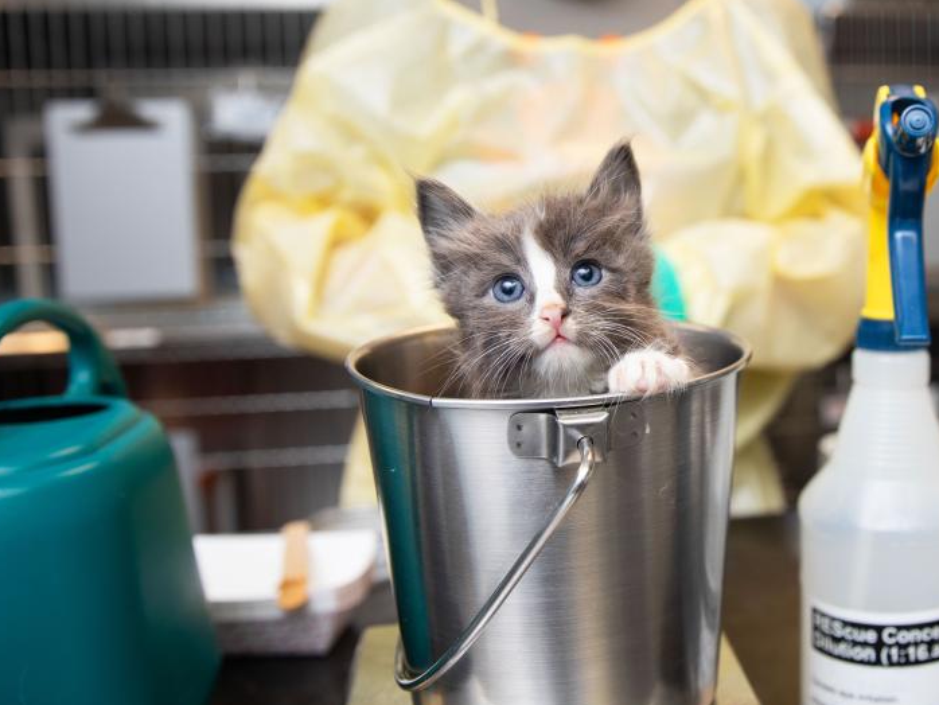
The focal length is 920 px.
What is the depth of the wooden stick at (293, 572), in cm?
67.8
